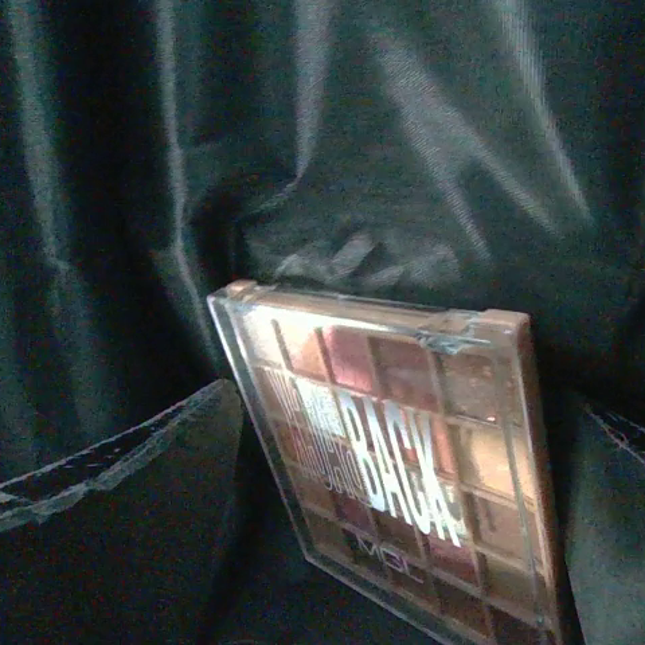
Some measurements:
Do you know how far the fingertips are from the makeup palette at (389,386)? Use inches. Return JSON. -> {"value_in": 0.4}
